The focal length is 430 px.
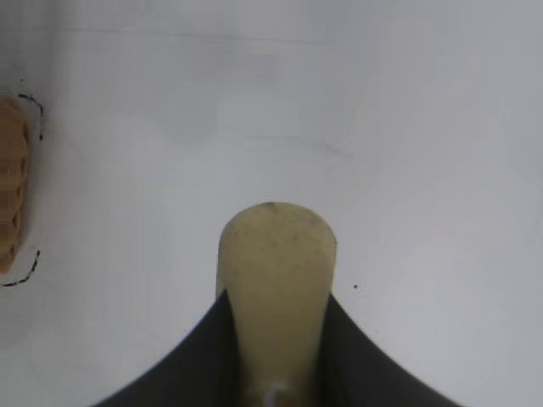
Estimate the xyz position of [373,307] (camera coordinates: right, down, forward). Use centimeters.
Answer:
(7.4, 8.4, 32.5)

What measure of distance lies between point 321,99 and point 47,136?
0.207 metres

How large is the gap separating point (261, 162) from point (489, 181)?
16.5 centimetres

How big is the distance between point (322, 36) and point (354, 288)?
18.7 centimetres

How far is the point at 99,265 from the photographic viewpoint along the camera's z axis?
0.334 metres

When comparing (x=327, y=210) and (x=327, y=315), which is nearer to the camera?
(x=327, y=315)

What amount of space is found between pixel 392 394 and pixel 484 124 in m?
0.289

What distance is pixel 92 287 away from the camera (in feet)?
1.102

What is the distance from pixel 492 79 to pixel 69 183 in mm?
318

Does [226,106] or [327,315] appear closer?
[327,315]

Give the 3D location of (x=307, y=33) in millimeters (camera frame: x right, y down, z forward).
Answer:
(24, -116, 313)

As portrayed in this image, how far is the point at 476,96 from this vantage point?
310 mm

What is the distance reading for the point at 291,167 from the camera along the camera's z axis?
32.1 centimetres

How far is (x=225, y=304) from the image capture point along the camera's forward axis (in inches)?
3.87

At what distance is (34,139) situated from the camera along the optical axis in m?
0.329

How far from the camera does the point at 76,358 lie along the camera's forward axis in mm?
341

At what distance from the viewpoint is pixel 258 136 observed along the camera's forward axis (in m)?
0.320

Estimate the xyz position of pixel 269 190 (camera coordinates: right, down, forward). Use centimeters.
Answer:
(-0.4, -0.3, 32.3)

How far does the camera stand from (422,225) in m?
0.319

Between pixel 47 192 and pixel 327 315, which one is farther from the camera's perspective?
pixel 47 192

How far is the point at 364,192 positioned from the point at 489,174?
0.089 metres
